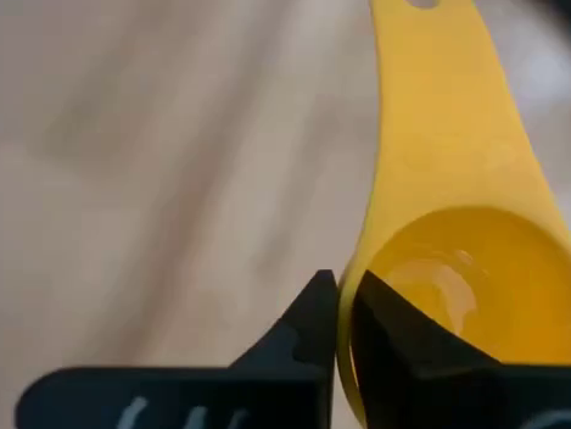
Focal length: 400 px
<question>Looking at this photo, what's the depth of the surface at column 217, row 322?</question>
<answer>0.18 m</answer>
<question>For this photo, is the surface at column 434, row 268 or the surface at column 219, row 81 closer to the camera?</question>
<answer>the surface at column 434, row 268</answer>
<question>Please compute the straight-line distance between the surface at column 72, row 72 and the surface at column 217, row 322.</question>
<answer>0.13 m</answer>
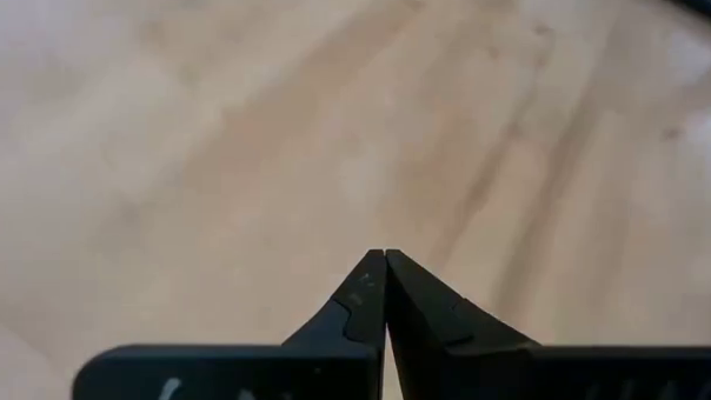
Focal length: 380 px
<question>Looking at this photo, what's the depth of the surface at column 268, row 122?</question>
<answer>0.30 m</answer>
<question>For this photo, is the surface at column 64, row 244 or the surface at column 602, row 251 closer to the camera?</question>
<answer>the surface at column 64, row 244</answer>
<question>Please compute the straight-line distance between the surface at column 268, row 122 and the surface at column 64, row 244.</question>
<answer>0.16 m</answer>
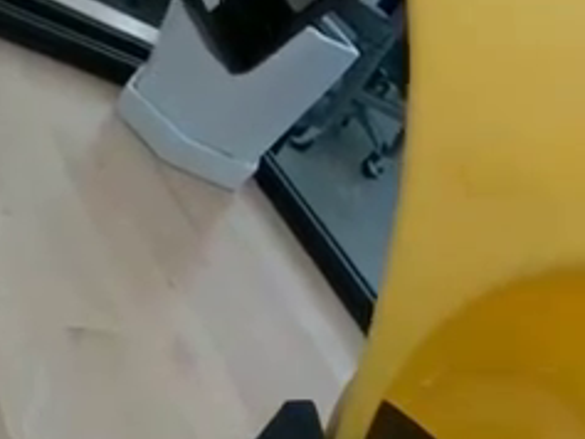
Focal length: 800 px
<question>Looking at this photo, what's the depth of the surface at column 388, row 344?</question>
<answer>0.09 m</answer>
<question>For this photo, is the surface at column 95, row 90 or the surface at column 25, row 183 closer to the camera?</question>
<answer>the surface at column 25, row 183</answer>
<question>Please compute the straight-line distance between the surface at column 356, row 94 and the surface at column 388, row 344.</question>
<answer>3.79 m</answer>
